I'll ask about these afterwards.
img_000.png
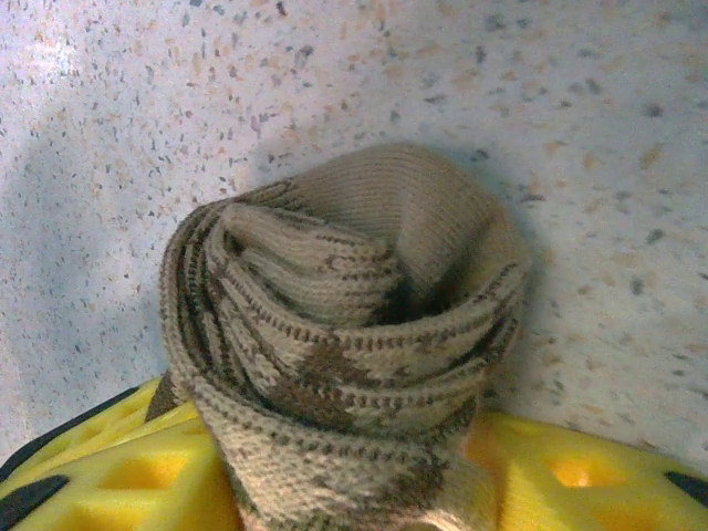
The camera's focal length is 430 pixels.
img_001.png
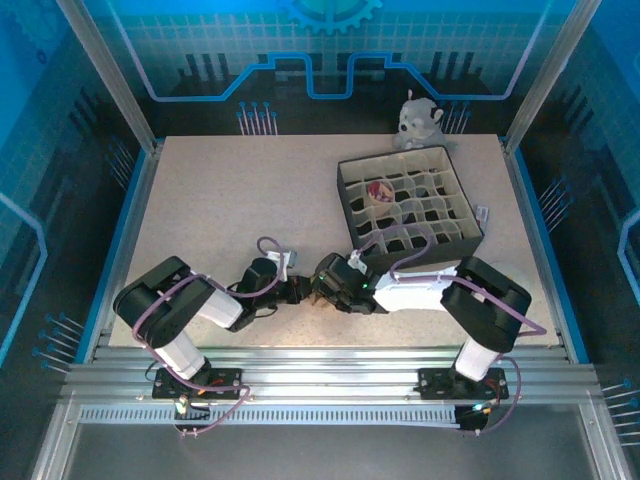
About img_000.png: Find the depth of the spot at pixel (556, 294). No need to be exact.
8 cm
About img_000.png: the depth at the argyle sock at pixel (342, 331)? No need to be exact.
7 cm
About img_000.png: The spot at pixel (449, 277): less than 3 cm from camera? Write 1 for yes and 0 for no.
0
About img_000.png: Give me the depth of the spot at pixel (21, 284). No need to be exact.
21 cm
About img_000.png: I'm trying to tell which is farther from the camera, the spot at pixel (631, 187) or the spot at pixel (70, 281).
The spot at pixel (70, 281)
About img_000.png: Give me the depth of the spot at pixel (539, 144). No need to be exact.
7 cm
